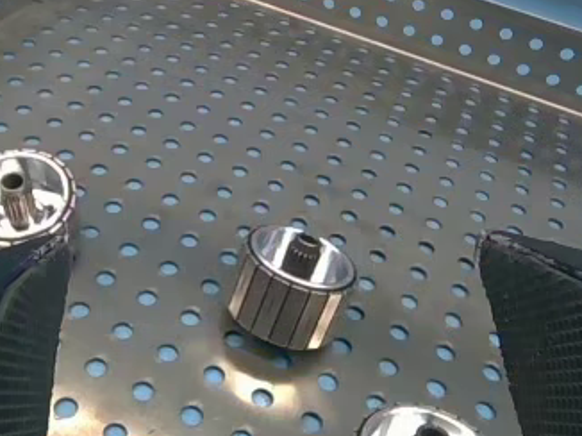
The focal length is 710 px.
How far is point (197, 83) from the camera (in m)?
0.348
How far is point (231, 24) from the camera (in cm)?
40.2
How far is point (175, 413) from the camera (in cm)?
20.5
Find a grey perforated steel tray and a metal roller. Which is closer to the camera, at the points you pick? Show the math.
Grey perforated steel tray: pixel (225, 74), depth: about 35.9 cm
Metal roller: pixel (293, 283), depth: about 20.9 cm
Depths: 20.9 < 35.9
Closer: metal roller
